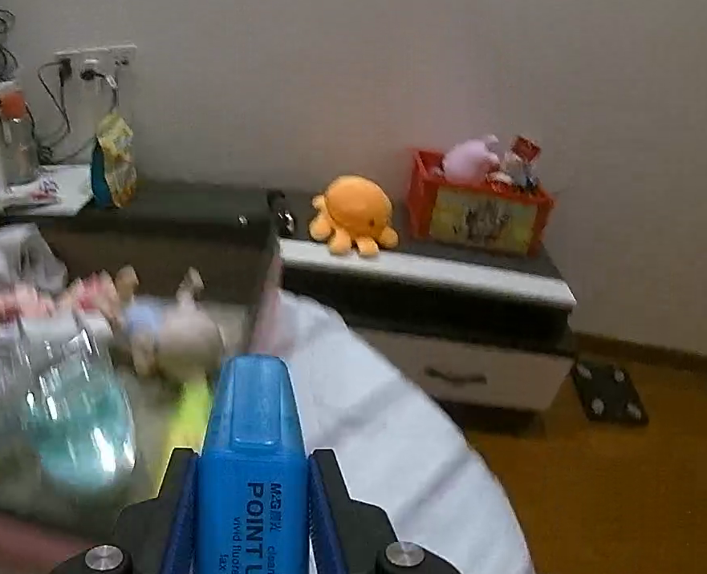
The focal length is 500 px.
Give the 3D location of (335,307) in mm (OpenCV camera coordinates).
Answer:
(-38, 44, 1058)

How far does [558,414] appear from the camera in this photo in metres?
1.299

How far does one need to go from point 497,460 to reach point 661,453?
1.977 feet

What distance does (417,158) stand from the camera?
1.184m

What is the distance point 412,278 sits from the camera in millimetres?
1008

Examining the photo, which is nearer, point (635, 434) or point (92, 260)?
point (92, 260)

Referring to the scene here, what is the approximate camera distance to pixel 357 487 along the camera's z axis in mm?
229

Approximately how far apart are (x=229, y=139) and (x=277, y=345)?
1.043m

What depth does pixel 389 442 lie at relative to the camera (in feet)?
0.837

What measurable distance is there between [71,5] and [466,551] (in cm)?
139.6

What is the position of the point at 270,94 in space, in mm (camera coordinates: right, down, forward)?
(-187, -487, 1166)

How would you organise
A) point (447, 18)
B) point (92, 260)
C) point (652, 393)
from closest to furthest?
point (92, 260) → point (447, 18) → point (652, 393)

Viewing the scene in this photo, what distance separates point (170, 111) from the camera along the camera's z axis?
1.175 meters

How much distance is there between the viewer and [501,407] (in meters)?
1.198

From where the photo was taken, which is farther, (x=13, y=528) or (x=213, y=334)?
(x=213, y=334)

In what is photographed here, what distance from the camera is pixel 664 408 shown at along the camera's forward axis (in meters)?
1.399

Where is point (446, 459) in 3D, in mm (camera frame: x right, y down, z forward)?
(53, 90, 252)

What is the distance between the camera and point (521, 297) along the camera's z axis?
1028mm

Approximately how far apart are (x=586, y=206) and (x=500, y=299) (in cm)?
53.8

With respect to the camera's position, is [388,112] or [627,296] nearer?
[388,112]

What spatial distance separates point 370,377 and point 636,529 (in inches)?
44.62

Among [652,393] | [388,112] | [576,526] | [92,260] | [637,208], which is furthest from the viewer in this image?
[652,393]

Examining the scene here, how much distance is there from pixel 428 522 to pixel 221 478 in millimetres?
157
